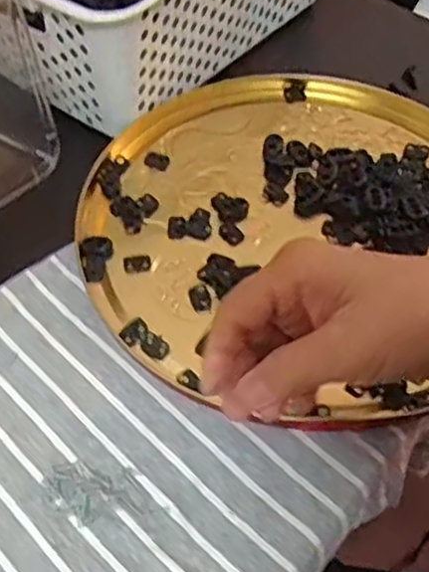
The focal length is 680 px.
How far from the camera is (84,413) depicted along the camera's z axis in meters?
0.382

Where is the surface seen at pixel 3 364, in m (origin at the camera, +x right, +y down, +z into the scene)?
(-0.126, 0.047, 0.399)

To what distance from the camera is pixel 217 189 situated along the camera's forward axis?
488 mm

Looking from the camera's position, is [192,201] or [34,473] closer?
[34,473]

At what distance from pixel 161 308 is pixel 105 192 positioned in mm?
109

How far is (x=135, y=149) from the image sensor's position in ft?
1.670

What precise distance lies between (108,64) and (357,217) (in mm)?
198

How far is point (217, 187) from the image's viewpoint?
1.609ft

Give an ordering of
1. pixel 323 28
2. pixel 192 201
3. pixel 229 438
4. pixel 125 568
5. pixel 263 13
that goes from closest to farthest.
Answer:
pixel 125 568 < pixel 229 438 < pixel 192 201 < pixel 263 13 < pixel 323 28

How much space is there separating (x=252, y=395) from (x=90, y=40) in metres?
0.274

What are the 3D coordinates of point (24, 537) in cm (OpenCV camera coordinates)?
(-9.6, 12.7, 33.4)

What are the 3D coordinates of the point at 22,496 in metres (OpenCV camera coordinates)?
(-0.100, 0.110, 0.346)

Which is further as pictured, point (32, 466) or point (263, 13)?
point (263, 13)

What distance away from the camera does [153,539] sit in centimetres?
33.8

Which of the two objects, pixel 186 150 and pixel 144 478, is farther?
pixel 186 150

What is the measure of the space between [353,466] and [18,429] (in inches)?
7.27

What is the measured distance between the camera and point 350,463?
1.214 feet

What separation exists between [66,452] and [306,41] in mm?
460

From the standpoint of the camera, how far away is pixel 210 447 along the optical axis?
14.64 inches

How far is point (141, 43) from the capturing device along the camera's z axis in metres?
0.466

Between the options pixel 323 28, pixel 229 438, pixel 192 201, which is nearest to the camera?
pixel 229 438

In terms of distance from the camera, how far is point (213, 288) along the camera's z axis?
43.2cm

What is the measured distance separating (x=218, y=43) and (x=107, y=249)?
20.7 centimetres
